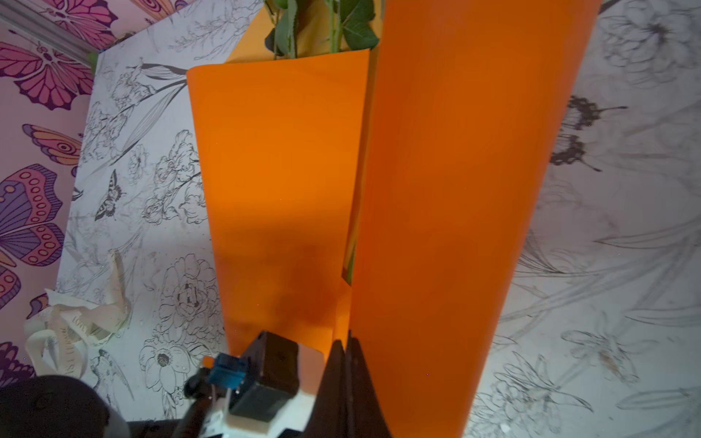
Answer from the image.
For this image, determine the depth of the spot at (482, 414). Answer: 7.1 in
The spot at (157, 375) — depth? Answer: 12.5 in
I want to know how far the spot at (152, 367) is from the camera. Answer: 12.7 in
